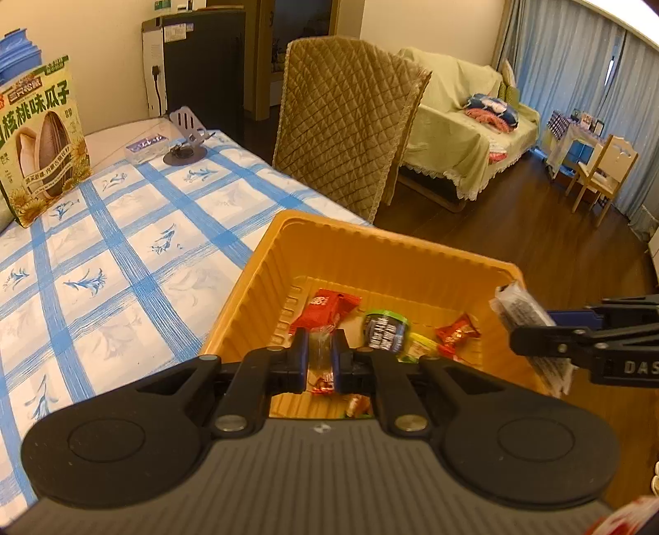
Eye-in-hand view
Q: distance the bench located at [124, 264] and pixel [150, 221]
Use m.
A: Looks like 0.082 m.
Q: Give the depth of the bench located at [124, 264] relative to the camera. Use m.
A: It's about 0.322 m away.
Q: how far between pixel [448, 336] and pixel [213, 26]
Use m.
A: Approximately 1.038 m.
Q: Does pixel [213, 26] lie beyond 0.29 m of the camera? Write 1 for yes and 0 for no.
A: 1
